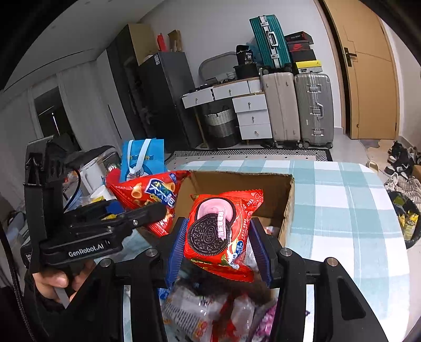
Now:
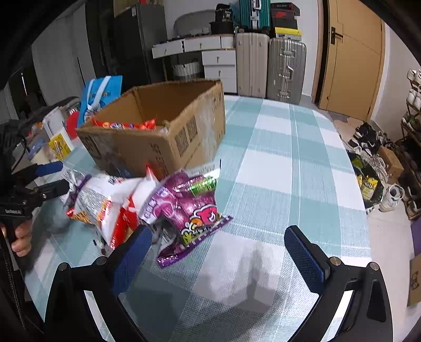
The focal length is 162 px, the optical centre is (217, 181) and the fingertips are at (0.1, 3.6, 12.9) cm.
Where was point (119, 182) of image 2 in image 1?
[210, 302]
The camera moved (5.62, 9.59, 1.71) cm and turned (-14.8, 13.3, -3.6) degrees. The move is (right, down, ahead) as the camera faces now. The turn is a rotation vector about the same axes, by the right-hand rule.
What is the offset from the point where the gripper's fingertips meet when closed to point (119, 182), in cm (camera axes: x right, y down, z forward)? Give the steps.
In image 1: (210, 302)
Lens distortion: too large to triangulate
Depth by eye ≈ 15.9 cm
Right of the camera ≈ -11.1 cm
Down from the camera ≈ 0.1 cm
From the fingertips = (right, down, depth) - fingertips = (-11.1, 0.1, 15.9) - (0.1, 3.6, 12.9) = (-11.2, -3.5, 3.0) cm
Would closing now pinch that exact spot? no
